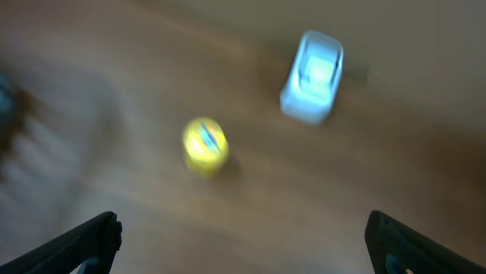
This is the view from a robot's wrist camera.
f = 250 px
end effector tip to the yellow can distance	10.3 in
